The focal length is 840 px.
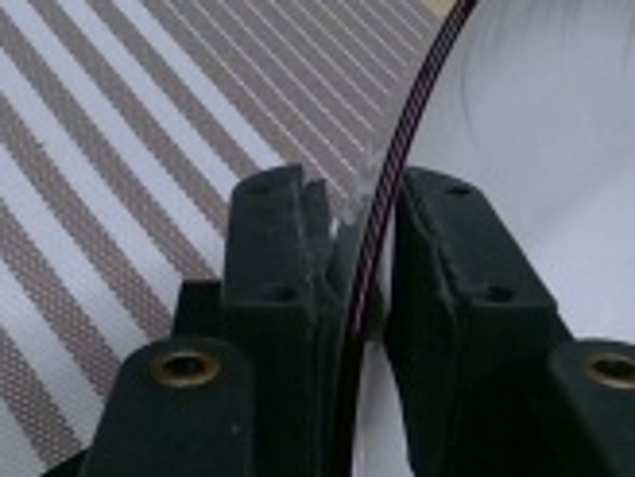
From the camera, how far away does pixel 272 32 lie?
0.37 meters

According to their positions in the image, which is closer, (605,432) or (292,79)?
(605,432)

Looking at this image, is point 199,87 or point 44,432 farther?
point 199,87

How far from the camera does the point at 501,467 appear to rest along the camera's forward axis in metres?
0.08

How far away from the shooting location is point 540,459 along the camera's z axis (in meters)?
0.08

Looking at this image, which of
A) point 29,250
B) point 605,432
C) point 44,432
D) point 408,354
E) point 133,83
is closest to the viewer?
point 605,432

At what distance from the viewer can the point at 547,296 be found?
3.09 inches

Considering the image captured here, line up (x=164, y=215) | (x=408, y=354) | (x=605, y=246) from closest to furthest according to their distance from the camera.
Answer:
(x=408, y=354) → (x=605, y=246) → (x=164, y=215)

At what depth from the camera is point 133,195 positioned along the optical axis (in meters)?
0.28

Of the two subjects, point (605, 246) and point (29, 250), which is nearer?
point (605, 246)

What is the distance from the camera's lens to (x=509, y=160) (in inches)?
6.05

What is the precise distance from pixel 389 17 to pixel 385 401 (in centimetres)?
33.5

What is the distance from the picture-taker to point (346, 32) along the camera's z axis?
0.39 meters

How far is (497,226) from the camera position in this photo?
93 mm

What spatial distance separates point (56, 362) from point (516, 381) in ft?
0.59

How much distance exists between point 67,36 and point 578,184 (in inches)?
8.54

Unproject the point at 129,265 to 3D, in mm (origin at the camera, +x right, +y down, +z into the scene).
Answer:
(-59, 8, 262)

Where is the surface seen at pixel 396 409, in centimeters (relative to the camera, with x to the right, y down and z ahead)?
(1.0, 2.1, 10.6)

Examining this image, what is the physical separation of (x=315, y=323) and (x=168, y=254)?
194 millimetres

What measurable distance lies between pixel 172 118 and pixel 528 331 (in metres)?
0.25

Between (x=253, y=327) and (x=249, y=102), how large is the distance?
0.857 ft

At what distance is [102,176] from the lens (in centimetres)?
28.0

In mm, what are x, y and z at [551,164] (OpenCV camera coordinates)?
(45, -14, 164)
